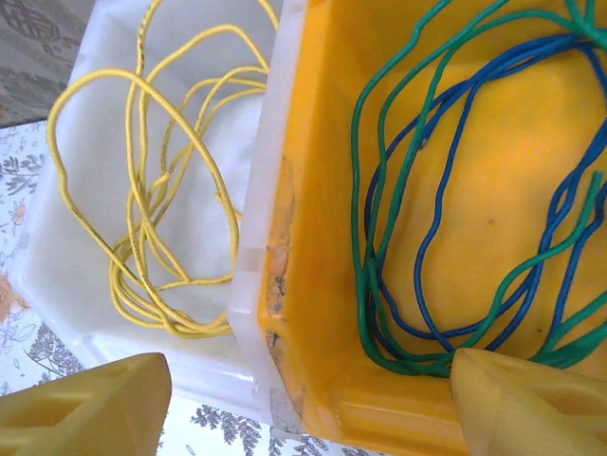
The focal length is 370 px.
[request] Is the Euclidean distance from the gripper fingertips to the orange bin located at 536,119 at most 0.078 m? (yes/no)
[reply] no
[request] On which side of the adjoining white bin located at 60,271 do the gripper's jaws appear in the photo, left or right?
[reply] right
[request] To reach the adjoining white bin located at 60,271, which vertical direction in the picture must the orange bin located at 536,119 travel?
[reply] down
